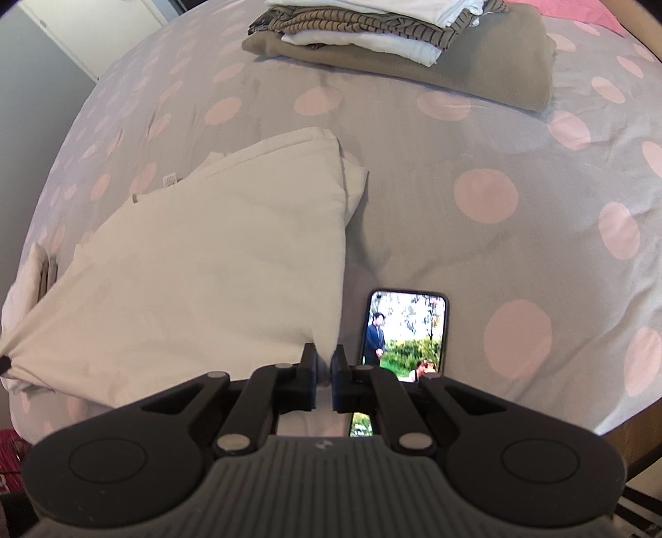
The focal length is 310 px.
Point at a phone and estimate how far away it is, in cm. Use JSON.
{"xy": [405, 324], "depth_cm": 27.2}
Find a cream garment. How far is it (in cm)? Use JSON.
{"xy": [424, 53], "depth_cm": 32.1}
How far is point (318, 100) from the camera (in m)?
0.413
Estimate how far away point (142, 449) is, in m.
0.049
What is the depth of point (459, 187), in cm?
30.5
